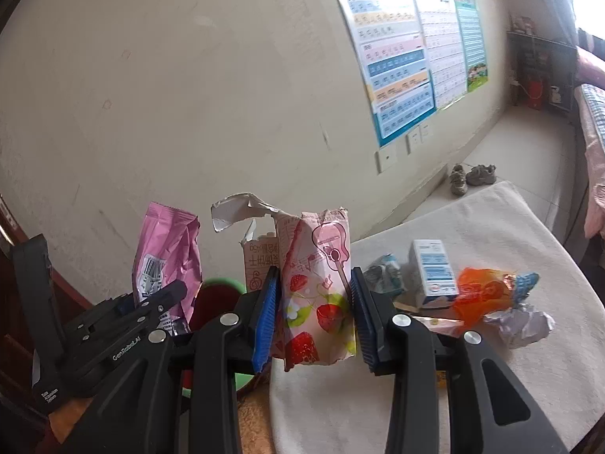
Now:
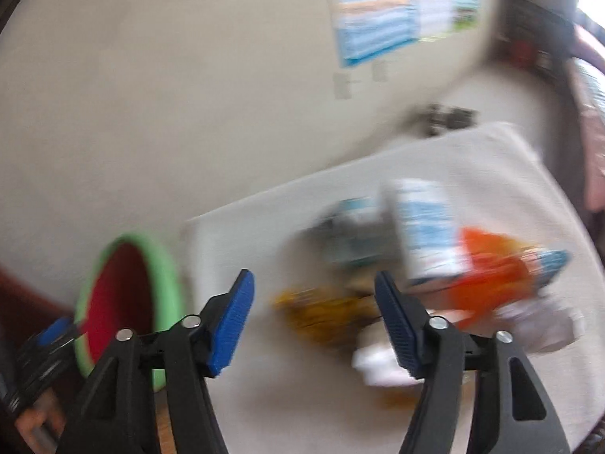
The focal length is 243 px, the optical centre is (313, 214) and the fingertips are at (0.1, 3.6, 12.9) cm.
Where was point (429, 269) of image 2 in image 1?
[432, 294]
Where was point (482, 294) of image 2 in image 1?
[472, 309]
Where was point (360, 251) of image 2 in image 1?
[388, 287]
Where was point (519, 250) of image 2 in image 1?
[500, 277]
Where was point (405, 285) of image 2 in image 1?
[418, 305]
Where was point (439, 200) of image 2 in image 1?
[440, 252]
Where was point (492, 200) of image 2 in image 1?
[491, 246]
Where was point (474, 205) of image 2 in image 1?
[473, 252]
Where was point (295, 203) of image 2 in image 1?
[348, 260]
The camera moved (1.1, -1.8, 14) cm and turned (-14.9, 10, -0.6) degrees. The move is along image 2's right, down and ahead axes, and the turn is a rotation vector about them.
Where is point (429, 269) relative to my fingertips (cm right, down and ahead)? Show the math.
Same point in image 1: (432, 294)
Lens distortion: too large to triangulate
Depth by eye ~ 17.0 cm
Right of the camera ~ 9.0 cm
Down from the camera ~ 4.2 cm
From the fingertips = (right, down, depth) - fingertips = (9.0, 4.2, 17.0) - (0.1, 3.6, 12.9) = (8.9, 0.6, 4.1) cm
Is that point where the fingertips would close? no
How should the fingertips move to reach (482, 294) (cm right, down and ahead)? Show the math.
Same point in image 1: (472, 309)
Lens distortion: too large to triangulate
Depth by eye ~ 17.6 cm
Right of the camera ~ 15.7 cm
Down from the camera ~ 7.4 cm
From the fingertips = (right, down, depth) - fingertips = (15.7, 7.4, 17.6) - (0.1, 3.6, 12.9) = (15.6, 3.8, 4.7) cm
Is that point where the fingertips would close? no
